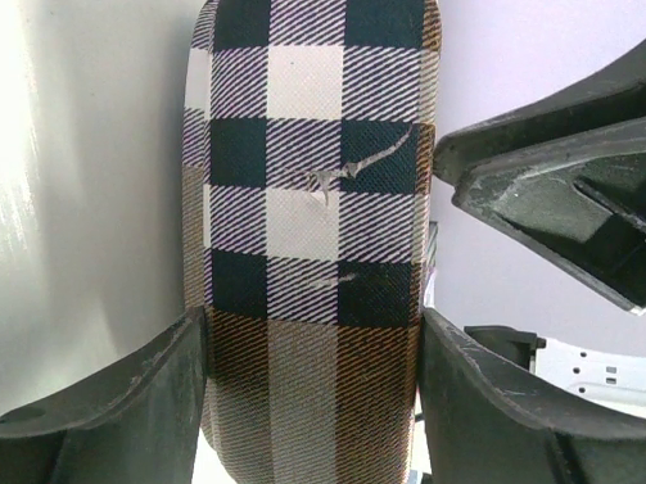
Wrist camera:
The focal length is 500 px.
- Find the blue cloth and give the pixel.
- There isn't a blue cloth in this view.
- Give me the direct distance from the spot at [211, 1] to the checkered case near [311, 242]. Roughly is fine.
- About 7 cm, straight-line.
